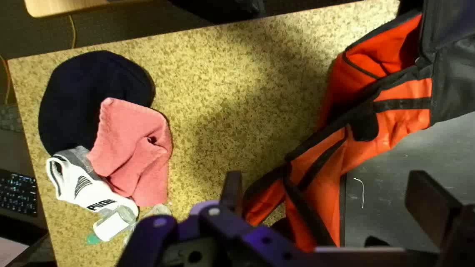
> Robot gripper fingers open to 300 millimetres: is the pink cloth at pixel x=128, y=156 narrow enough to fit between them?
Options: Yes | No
Yes
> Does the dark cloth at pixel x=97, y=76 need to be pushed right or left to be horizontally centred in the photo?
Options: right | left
right
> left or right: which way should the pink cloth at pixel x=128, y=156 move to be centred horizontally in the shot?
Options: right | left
right
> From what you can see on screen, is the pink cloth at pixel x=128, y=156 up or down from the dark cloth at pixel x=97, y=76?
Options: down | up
down
